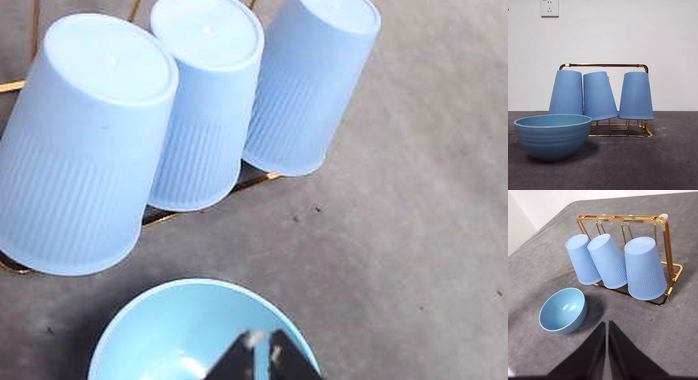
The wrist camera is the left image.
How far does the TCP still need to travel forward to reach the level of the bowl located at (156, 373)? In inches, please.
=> 7.0 in.
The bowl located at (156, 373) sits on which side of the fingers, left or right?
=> Left.
